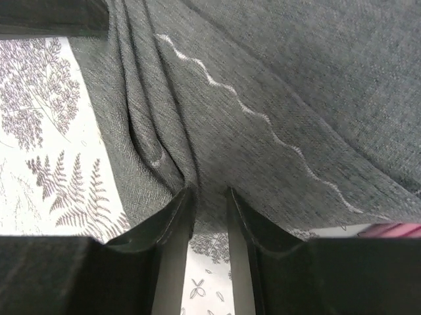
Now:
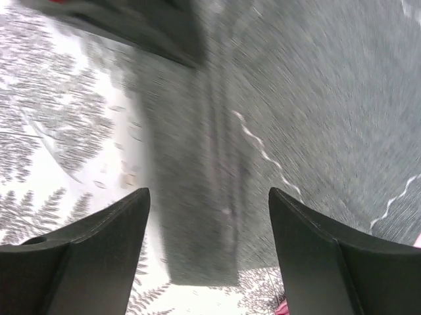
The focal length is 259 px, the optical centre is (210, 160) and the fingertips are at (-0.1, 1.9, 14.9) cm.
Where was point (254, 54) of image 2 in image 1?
out of view
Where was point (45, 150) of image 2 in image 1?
[47, 118]
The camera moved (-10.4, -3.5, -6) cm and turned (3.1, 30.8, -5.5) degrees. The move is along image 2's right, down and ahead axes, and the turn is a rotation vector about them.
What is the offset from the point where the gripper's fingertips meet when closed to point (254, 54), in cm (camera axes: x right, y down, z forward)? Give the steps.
In image 1: out of view, so can't triangulate
Estimated depth ≈ 17.4 cm
Right of the camera = (x − centre x) × depth / focal length = (254 − 210) × 17.4 / 259 = 3.0 cm
Down from the camera = (y − centre y) × depth / focal length = (54 − 160) × 17.4 / 259 = -7.1 cm
Offset = (right, down, depth) − fingertips = (3.0, -7.1, 17.4) − (-0.1, 1.9, 14.9) = (3.1, -9.0, 2.5) cm
Between the fingers? no
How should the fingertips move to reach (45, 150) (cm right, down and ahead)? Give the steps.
In image 1: (47, 118)
Lens distortion: small
With the camera's turn undone = (47, 118) rotated by (-3.1, -30.8, 5.5) degrees = (-279, 65)
Disparity in x = -279 − 45 = -324 px
Pixels from centre = -279 − 210 = -489 px
Depth = (focal length × move right − pixels from centre × move ahead) / disparity = (259 × (-10.4) − (-489) × (-6)) / (-324) = (-2693.6 − 2934) / (-324) = -5627.6 / (-324) = 17.4 cm
Right of the camera ≈ -11.3 cm
Down from the camera ≈ -0.7 cm
Offset = (right, down, depth) − fingertips = (-11.3, -0.7, 17.4) − (-0.1, 1.9, 14.9) = (-11.2, -2.6, 2.5) cm
Between the fingers? no
